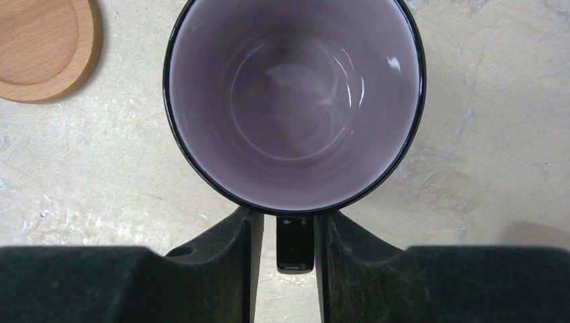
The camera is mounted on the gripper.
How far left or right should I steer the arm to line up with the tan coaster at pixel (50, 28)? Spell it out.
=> fourteen centimetres to the left
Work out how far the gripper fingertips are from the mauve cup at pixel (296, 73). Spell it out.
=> seven centimetres
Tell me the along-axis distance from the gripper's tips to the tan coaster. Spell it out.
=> nine centimetres
